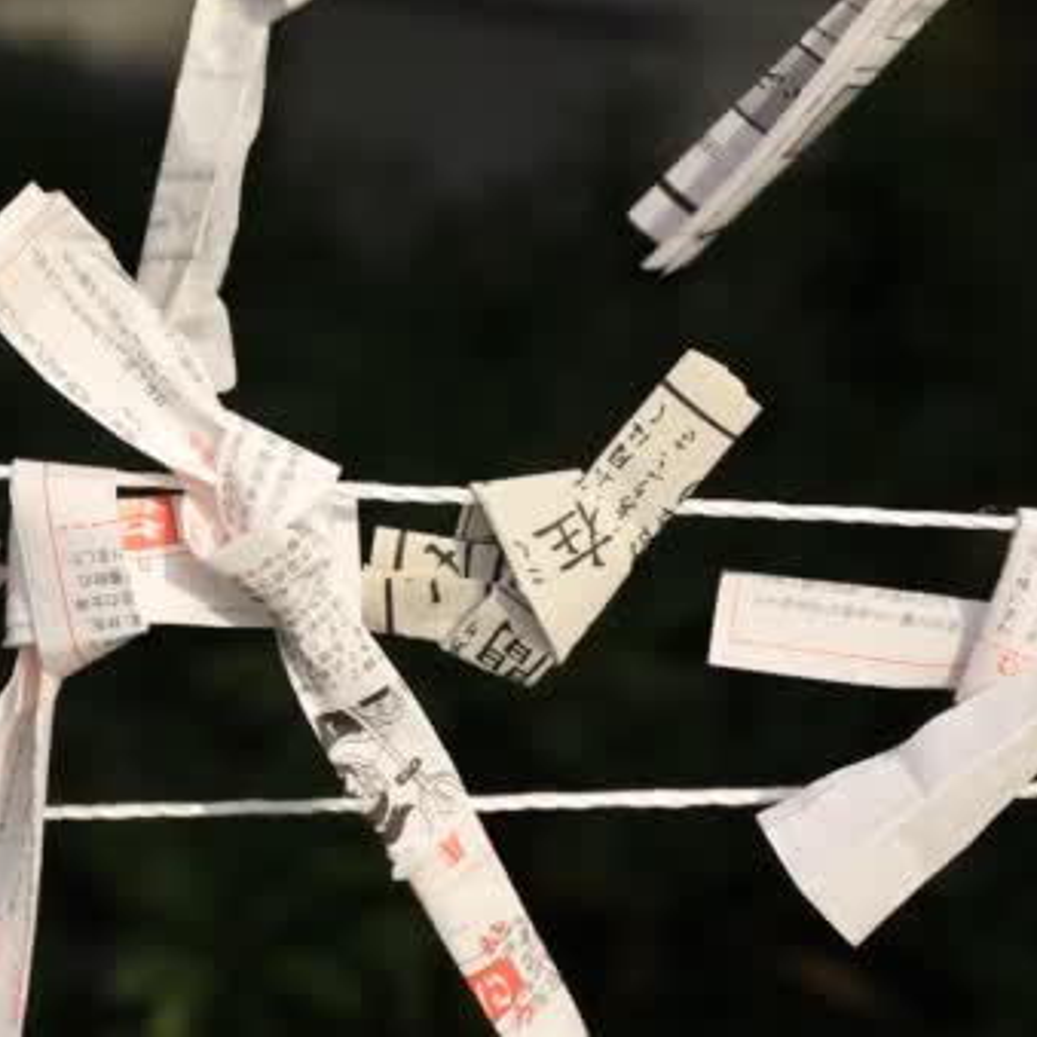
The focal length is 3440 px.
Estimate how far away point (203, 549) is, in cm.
55.2
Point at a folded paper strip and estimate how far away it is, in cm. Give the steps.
Pixel: (555, 536)
Opposite edges: (377, 631), (747, 396)
Apparent size = √((747 - 377)² + (631 - 396)²) = 438 px
True size ≈ 7.1 cm
Distance = focal length · true size / apparent size = 3440 · 7.1 / 438 = 55.8 cm
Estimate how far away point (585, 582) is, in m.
0.55
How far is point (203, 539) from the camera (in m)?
0.55
